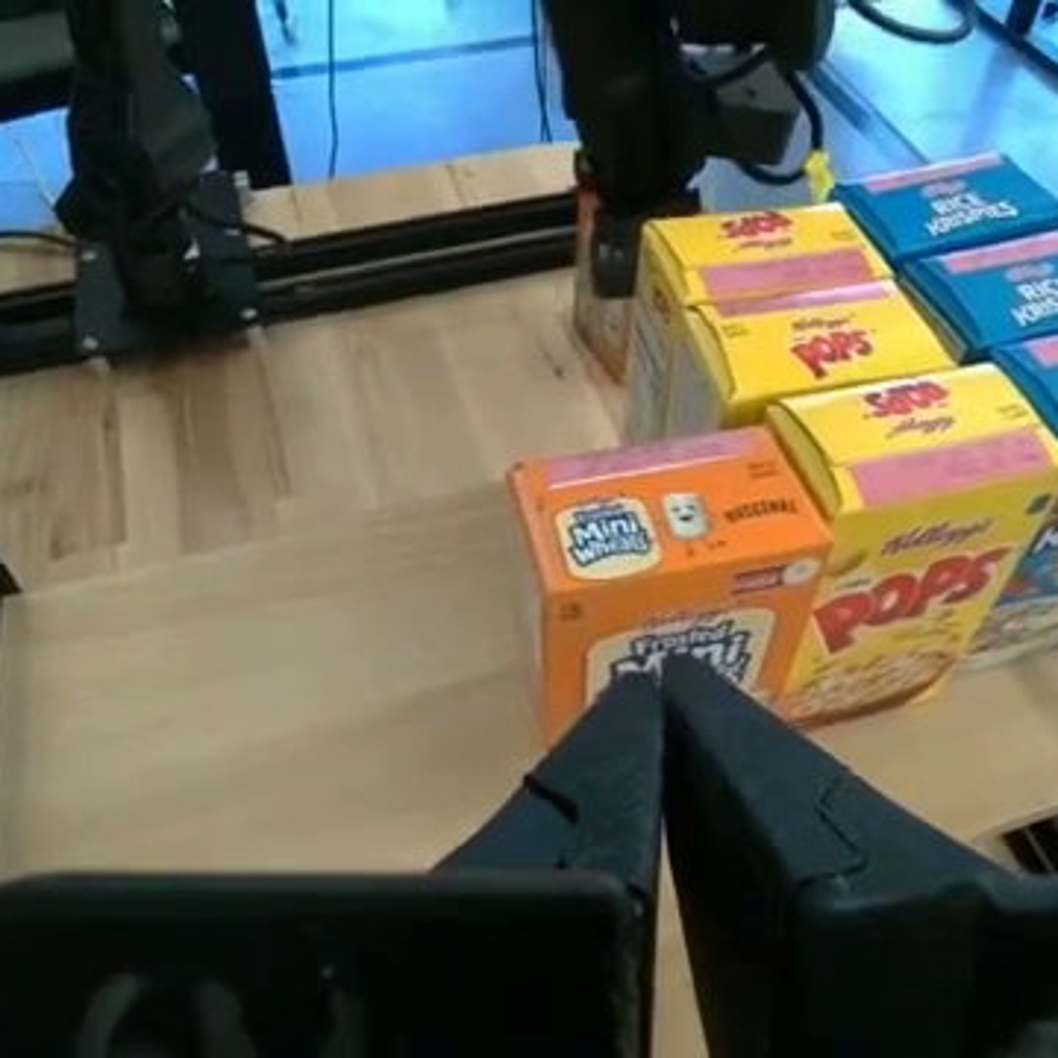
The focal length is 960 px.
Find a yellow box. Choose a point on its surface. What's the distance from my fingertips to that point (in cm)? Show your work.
Where the fingertips would meet: at (663, 691), depth ≈ 10.9 cm
Yellow box: at (777, 251), depth ≈ 30.5 cm
Forward = object depth − fingertip depth = 30.5 − 10.9 = 19.6 cm
Right of the fingertips ≈ 5.5 cm
Down from the fingertips ≈ -10.8 cm
Distance = √(forward² + right² + down²) = √(19.6² + 5.5² + (-10.8)²) = 23.0 cm
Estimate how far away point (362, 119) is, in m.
2.589
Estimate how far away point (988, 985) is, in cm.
3.7
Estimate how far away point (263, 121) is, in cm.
92.1
